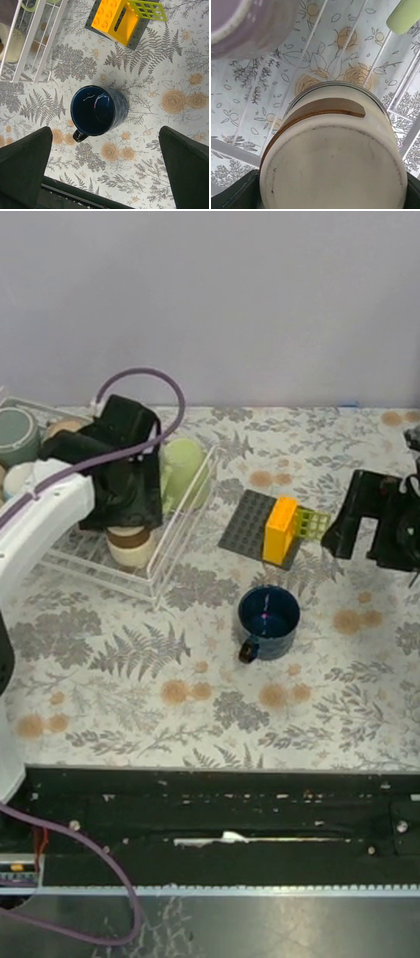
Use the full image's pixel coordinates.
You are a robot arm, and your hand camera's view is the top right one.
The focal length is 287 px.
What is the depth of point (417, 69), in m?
0.267
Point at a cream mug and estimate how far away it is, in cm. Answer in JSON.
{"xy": [334, 174], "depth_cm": 11.8}
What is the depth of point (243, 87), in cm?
27.2
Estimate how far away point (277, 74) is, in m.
0.268
